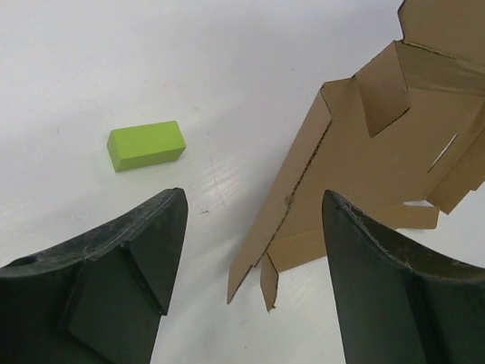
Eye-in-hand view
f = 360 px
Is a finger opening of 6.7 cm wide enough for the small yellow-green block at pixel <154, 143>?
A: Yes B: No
A
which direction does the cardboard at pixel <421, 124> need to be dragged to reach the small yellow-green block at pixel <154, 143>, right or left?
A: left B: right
A
